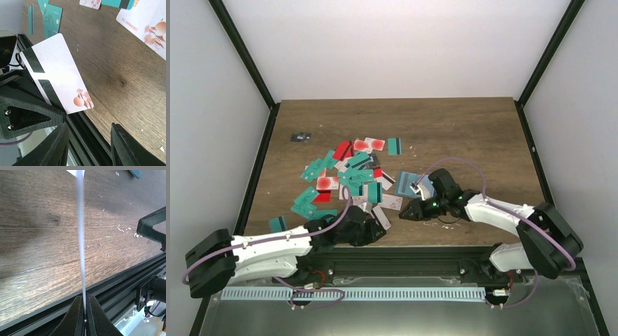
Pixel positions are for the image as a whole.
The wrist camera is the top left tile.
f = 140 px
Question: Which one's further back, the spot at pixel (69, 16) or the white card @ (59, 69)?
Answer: the spot at pixel (69, 16)

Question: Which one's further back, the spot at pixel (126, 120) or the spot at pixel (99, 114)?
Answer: the spot at pixel (99, 114)

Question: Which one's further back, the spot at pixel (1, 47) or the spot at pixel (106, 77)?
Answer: the spot at pixel (106, 77)

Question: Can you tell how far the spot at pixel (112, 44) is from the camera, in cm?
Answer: 17.1cm

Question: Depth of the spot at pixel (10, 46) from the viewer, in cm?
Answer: 15.5cm

